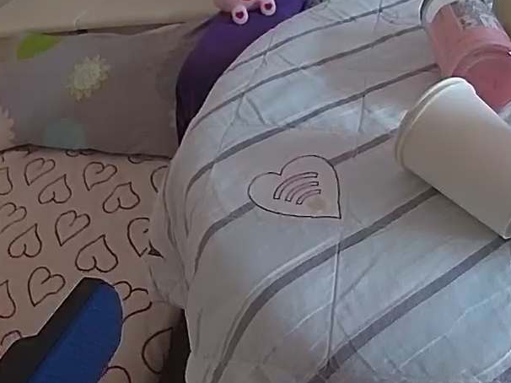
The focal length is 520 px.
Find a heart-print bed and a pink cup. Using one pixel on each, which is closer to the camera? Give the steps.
Heart-print bed: pixel (8, 219), depth ~ 96.3 cm
Pink cup: pixel (471, 46), depth ~ 39.5 cm
Comparison: 39.5 < 96.3
Closer to the camera: pink cup
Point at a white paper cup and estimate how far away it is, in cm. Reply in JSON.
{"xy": [471, 164], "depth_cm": 30.9}
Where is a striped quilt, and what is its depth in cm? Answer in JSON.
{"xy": [387, 295], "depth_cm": 28.9}
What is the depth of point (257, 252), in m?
0.325
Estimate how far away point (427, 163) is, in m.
0.327
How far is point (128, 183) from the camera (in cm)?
103.0
